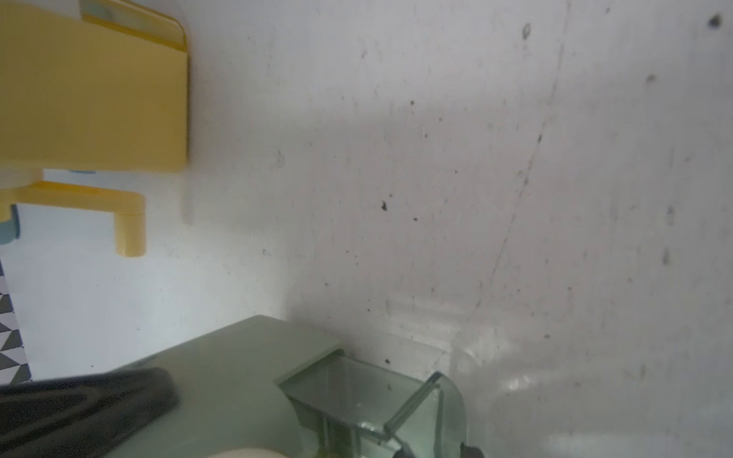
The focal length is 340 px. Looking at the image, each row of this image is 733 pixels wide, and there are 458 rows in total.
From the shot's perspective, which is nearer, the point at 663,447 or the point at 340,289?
the point at 663,447

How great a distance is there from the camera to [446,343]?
9.7 centimetres

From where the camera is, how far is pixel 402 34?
0.321 feet

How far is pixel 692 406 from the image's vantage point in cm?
6.1

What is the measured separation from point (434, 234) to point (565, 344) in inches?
1.70

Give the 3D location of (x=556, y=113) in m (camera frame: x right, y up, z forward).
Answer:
(0.043, 0.024, 0.074)

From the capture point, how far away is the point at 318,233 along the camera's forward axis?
125 mm

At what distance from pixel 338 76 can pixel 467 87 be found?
44 millimetres

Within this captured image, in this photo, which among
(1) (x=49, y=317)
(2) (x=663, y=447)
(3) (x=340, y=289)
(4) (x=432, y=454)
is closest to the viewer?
(2) (x=663, y=447)

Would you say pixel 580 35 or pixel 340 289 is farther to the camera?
pixel 340 289

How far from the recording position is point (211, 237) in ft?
0.56

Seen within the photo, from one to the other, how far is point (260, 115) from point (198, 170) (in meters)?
0.05

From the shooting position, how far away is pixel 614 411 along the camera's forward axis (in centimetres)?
7.1

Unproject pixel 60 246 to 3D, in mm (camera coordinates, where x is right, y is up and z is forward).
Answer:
(-255, -17, 318)

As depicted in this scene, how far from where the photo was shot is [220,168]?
0.16m

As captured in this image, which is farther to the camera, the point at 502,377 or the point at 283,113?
the point at 283,113

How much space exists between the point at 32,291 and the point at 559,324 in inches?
20.39

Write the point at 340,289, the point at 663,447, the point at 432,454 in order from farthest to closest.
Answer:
the point at 340,289 > the point at 432,454 > the point at 663,447

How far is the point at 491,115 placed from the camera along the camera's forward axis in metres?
0.08

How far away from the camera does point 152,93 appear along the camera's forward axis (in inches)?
6.17

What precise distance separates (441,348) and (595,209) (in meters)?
0.06

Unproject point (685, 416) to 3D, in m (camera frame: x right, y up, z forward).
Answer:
(0.069, -0.038, 0.062)

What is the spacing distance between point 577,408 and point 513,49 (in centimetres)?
8.3
